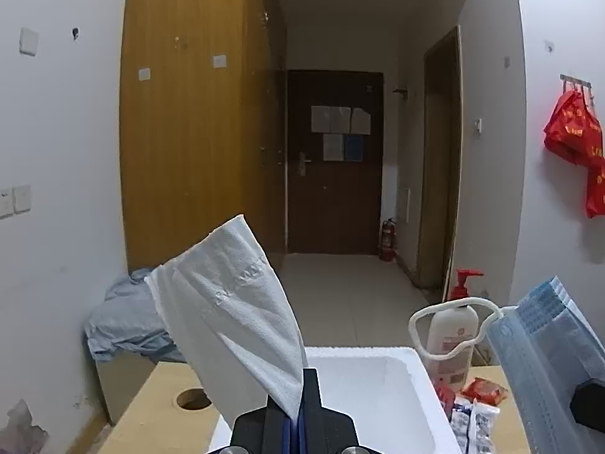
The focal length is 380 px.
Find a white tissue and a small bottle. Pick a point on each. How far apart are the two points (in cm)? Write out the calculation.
White tissue: pixel (224, 309), depth ≈ 10.5 cm
Small bottle: pixel (452, 326), depth ≈ 51.7 cm
Gap in the image plane ≈ 25.8 cm
Depth gap = 51.7 - 10.5 = 41.2 cm
Straight-line distance = √(gap in the image plane² + depth gap²) = √(25.8² + 41.2²) = 48.6 cm
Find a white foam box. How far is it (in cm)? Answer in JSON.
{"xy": [383, 388], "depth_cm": 36.9}
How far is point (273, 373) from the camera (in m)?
0.102
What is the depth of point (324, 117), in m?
3.863
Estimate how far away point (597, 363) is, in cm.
11.2
